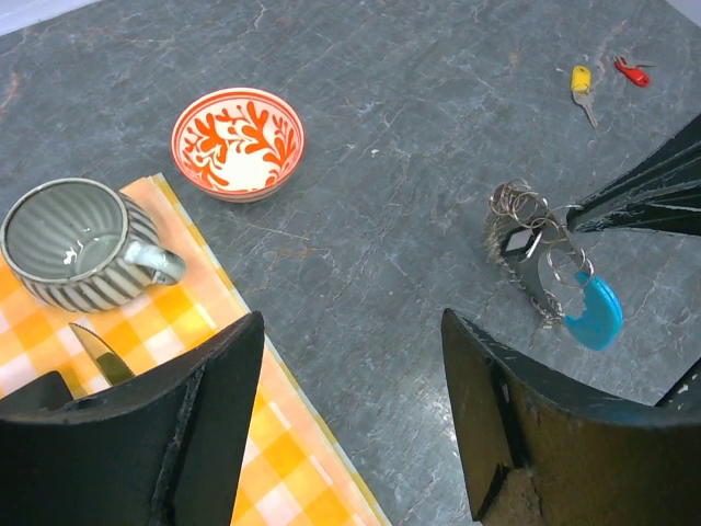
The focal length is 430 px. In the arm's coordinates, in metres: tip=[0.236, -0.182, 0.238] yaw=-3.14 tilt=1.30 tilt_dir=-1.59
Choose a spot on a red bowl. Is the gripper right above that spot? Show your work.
Red bowl: pixel (237, 141)
Going straight down, the gripper lands at: (336, 397)
Offset right in the picture ~ -0.103 m
Offset up in the picture ~ 0.236 m
Picture right, in the arm's axes = (cos(yaw), sin(yaw)) = (cos(-3.14), sin(-3.14)) = (-1.000, -0.002)
Picture up, in the arm's axes = (-sin(yaw), cos(yaw)) = (0.002, -1.000)
Move = offset right * picture right + offset up * picture up = -0.103 * (-1.000, -0.002) + 0.236 * (0.002, -1.000) = (0.103, -0.236) m
Target = tip + move = (0.236, -0.182) + (0.103, -0.236) = (0.339, -0.418) m
Length of the move = sqrt(0.103**2 + (-0.236)**2) = 0.257 m
Lined up (within 0.02 m)? 0.257 >= 0.02, so no
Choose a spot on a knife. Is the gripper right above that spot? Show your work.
Knife: pixel (113, 367)
Going straight down, the gripper lands at: (336, 397)
Offset right in the picture ~ -0.181 m
Offset up in the picture ~ 0.020 m
Picture right, in the arm's axes = (cos(yaw), sin(yaw)) = (cos(-3.14), sin(-3.14)) = (-1.000, -0.002)
Picture up, in the arm's axes = (-sin(yaw), cos(yaw)) = (0.002, -1.000)
Move = offset right * picture right + offset up * picture up = -0.181 * (-1.000, -0.002) + 0.020 * (0.002, -1.000) = (0.181, -0.020) m
Target = tip + move = (0.236, -0.182) + (0.181, -0.020) = (0.417, -0.202) m
Length of the move = sqrt(0.181**2 + (-0.020)**2) = 0.182 m
Lined up (within 0.02 m)? 0.182 >= 0.02, so no
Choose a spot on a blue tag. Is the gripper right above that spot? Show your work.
Blue tag: pixel (595, 329)
Going straight down, the gripper lands at: (336, 397)
Offset right in the picture ~ 0.171 m
Offset up in the picture ~ 0.033 m
Picture right, in the arm's axes = (cos(yaw), sin(yaw)) = (cos(-3.14), sin(-3.14)) = (-1.000, -0.002)
Picture up, in the arm's axes = (-sin(yaw), cos(yaw)) = (0.002, -1.000)
Move = offset right * picture right + offset up * picture up = 0.171 * (-1.000, -0.002) + 0.033 * (0.002, -1.000) = (-0.171, -0.033) m
Target = tip + move = (0.236, -0.182) + (-0.171, -0.033) = (0.065, -0.215) m
Length of the move = sqrt((-0.171)**2 + (-0.033)**2) = 0.174 m
Lined up (within 0.02 m)? 0.174 >= 0.02, so no
